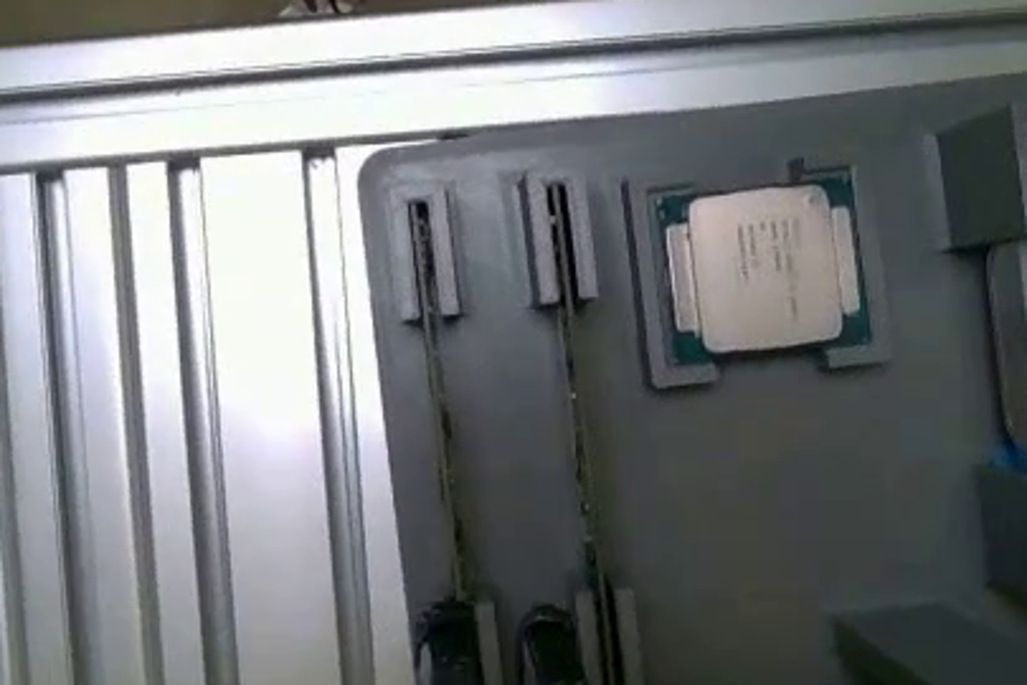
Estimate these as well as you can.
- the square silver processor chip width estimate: 0.043 metres
